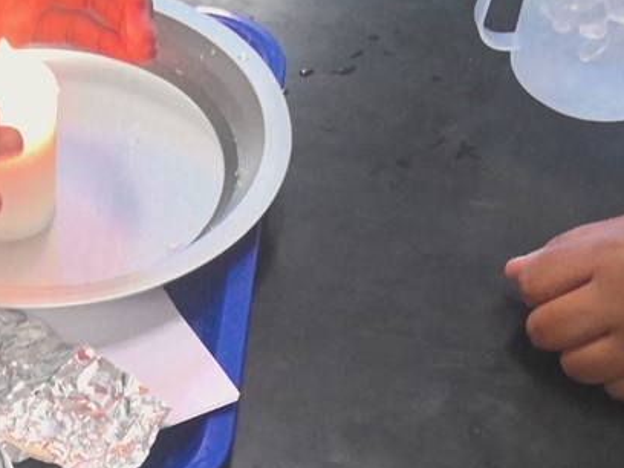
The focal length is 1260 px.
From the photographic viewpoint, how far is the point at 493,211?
0.72 m

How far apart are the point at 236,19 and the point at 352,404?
0.29 m

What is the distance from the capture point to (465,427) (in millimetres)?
615

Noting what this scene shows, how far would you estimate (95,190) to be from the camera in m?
0.70

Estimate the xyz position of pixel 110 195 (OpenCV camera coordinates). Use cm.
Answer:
(-11, -2, 70)

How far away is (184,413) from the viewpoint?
579 mm

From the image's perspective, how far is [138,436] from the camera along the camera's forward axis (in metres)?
0.55

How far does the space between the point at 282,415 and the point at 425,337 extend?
9 centimetres

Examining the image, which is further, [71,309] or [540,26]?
[540,26]

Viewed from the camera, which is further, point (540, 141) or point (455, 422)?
point (540, 141)

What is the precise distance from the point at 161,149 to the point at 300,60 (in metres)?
0.11

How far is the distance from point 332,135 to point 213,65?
0.08 metres

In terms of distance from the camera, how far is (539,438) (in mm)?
618

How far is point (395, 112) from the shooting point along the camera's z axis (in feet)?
2.52

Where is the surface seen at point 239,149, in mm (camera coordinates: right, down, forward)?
(-42, -48, 728)

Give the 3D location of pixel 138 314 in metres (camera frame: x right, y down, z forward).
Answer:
(-0.08, 0.04, 0.62)

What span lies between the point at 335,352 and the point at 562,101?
9.6 inches

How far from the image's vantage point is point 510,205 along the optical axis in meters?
0.73

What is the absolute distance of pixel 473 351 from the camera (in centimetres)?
65

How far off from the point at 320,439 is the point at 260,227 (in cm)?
14
